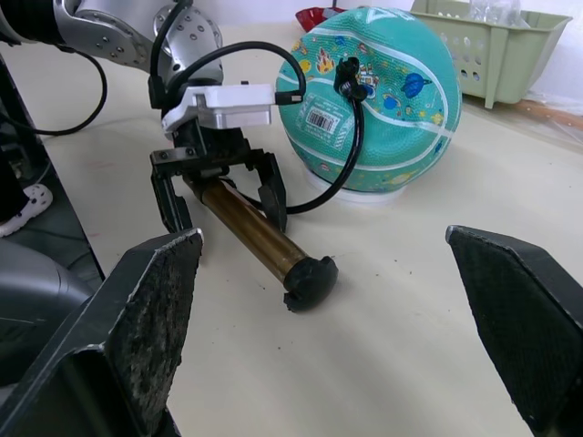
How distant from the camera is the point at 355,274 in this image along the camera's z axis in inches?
11.32

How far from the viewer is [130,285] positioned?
2.52 inches

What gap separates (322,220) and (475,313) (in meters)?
0.248

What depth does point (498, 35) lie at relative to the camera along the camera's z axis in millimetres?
498

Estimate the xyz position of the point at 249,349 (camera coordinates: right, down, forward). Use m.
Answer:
(-0.028, 0.089, 0.234)

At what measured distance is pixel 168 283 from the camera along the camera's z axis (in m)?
0.076

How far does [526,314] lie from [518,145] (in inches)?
19.23

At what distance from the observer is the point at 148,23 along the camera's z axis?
0.279 metres

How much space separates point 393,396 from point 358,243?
0.436 ft

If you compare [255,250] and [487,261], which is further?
[255,250]

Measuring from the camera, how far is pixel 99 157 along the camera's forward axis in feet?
1.319

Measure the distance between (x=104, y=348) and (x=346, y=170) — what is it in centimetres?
26.2

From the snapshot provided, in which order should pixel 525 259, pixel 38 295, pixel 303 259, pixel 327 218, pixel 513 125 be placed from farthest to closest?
pixel 513 125 > pixel 38 295 > pixel 327 218 > pixel 303 259 > pixel 525 259

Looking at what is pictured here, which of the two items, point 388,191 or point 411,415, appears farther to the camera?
point 388,191

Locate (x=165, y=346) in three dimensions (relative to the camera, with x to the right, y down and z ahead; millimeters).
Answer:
(-26, 28, 74)

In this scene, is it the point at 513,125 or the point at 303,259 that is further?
the point at 513,125

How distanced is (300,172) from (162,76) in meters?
0.169

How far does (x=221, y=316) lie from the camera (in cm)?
25.3

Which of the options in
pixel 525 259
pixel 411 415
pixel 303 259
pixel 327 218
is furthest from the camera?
pixel 327 218

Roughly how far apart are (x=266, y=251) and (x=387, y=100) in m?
0.158

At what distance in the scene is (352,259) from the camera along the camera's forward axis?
0.300m

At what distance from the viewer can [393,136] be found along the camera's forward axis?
28.9 centimetres

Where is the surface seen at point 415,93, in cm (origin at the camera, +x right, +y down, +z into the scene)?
(9.8, -9.6, 28.1)
